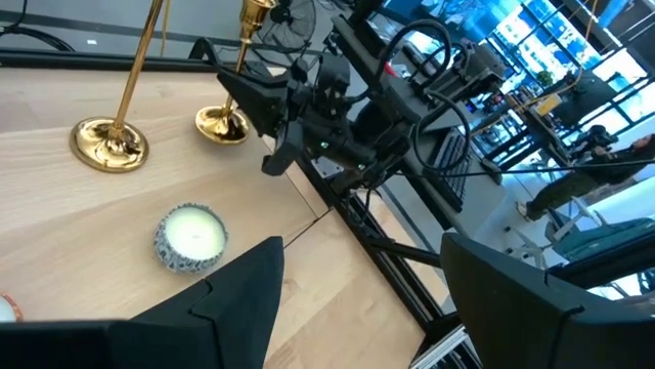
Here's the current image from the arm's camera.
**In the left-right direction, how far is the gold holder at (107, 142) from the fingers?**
22.4 centimetres left.

